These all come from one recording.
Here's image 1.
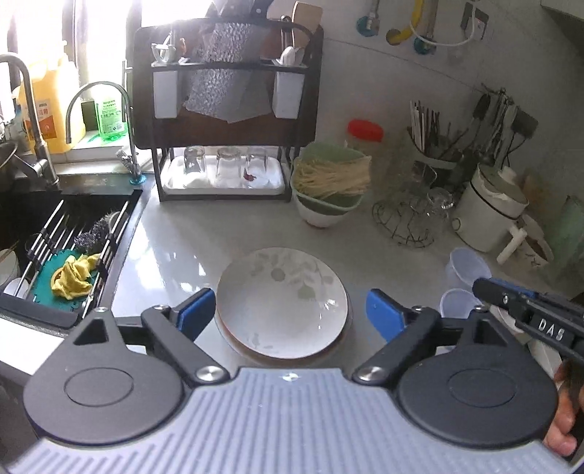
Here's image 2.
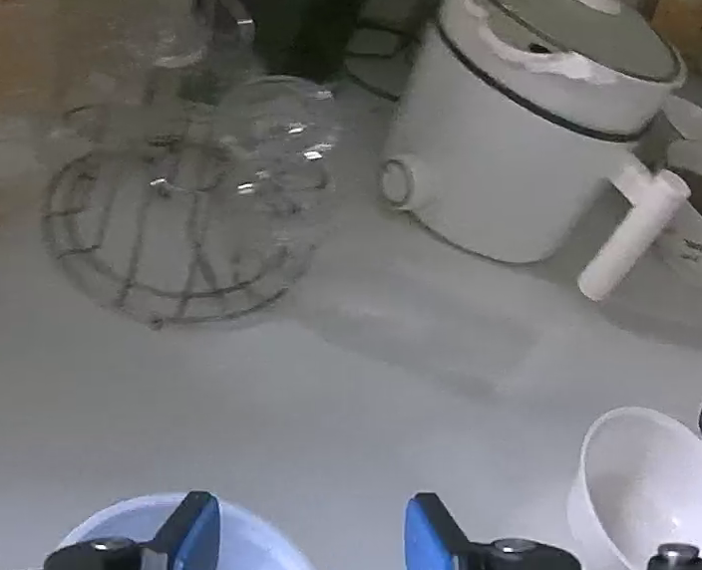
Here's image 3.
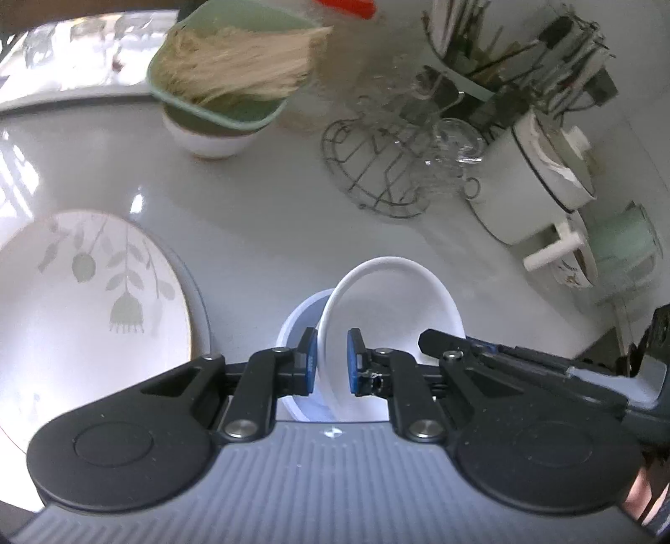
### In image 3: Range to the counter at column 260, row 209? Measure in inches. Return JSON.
{"result_in": 11.8}

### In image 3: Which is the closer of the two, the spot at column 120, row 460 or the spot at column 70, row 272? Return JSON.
{"result": "spot at column 120, row 460"}

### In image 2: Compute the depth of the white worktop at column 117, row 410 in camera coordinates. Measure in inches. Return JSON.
{"result_in": 14.5}

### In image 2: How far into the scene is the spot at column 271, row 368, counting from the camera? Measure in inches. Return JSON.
{"result_in": 16.4}

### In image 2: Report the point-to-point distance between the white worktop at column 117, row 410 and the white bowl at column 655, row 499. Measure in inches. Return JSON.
{"result_in": 12.7}

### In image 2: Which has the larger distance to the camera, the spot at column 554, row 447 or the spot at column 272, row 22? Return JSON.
{"result": "spot at column 272, row 22"}

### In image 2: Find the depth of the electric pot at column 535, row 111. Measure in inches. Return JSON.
{"result_in": 17.5}

